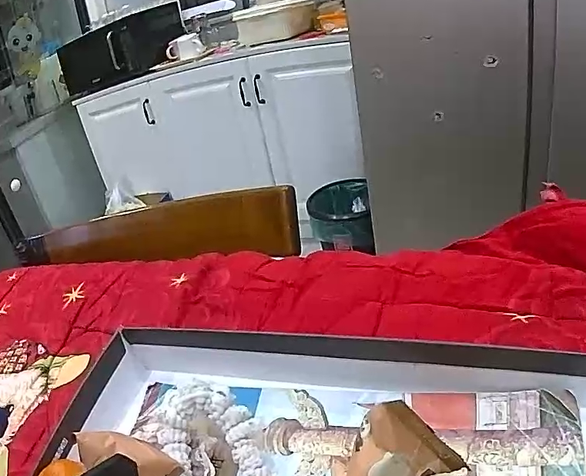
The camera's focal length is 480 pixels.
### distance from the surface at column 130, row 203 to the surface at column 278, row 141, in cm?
72.5 cm

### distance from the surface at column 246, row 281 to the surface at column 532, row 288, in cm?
20.6 cm

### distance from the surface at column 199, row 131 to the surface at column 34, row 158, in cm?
83.1 cm

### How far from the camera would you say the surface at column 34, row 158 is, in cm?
192.1 cm

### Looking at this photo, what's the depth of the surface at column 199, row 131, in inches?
69.6 in

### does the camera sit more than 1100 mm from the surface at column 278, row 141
Yes

